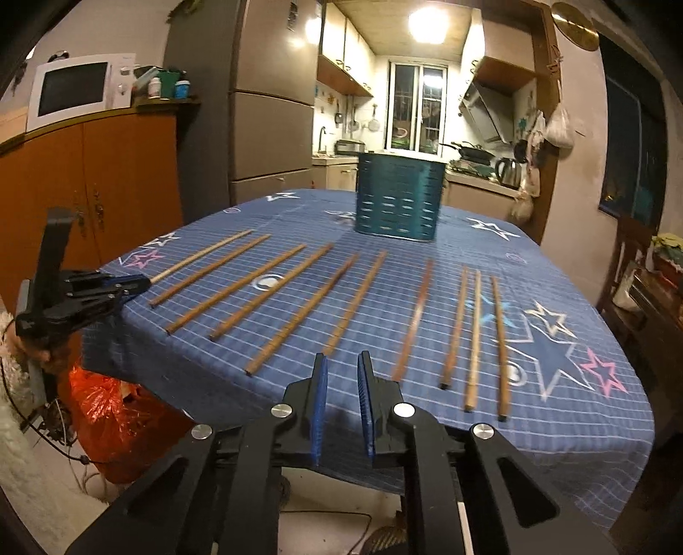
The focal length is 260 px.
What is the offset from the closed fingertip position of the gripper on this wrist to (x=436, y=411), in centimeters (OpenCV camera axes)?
(6.0, 4.0, 1.7)

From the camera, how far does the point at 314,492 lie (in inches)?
24.83

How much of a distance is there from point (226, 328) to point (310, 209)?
1.439 ft

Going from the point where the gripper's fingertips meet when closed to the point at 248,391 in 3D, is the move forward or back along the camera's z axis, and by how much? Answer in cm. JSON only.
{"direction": "forward", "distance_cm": 3.4}

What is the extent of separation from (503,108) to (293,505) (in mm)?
2744

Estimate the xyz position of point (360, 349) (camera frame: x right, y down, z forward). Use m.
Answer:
(0.015, 0.045, 0.200)

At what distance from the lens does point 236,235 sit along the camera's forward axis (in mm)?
421

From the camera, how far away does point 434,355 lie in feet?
0.632

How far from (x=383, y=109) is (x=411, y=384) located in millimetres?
3645

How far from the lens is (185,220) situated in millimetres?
1027

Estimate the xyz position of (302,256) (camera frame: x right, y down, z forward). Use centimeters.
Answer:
(-5.1, -4.6, 35.0)

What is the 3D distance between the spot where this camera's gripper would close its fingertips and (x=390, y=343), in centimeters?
8.6

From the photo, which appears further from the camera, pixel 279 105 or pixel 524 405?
pixel 279 105

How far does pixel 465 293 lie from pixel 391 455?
0.841 ft

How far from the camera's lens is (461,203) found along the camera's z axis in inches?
57.03

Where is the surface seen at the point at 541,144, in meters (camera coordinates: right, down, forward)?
(1.071, -0.779, 0.919)

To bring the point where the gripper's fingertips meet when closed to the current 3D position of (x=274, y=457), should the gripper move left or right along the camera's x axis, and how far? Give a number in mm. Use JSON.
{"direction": "left", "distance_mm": 20}

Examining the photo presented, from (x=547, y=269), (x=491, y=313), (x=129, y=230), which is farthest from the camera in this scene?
(x=129, y=230)

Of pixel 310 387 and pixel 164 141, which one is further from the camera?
pixel 164 141

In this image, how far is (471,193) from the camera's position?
1.393 m

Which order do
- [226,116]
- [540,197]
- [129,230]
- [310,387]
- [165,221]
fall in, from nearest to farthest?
[310,387] < [129,230] < [226,116] < [165,221] < [540,197]

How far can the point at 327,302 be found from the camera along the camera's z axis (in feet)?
0.836

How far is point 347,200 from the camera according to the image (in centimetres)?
70.3

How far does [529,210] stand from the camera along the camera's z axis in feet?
3.722

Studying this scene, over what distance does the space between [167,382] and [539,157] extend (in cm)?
169.5

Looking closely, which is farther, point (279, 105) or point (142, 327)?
point (279, 105)

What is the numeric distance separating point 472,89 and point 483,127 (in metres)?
0.461
